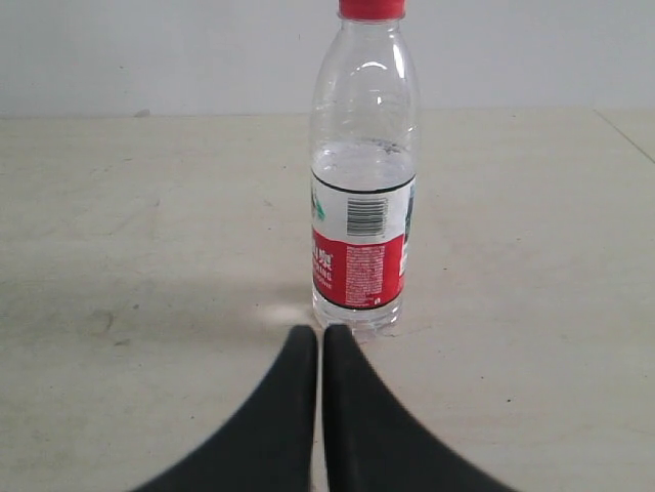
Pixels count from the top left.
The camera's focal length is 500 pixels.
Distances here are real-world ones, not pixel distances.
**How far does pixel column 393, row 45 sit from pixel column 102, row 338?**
About 27.1 cm.

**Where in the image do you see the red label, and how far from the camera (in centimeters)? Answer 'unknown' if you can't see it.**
column 356, row 269, 32.7 cm

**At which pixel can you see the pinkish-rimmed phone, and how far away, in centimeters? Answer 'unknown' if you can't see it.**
unknown

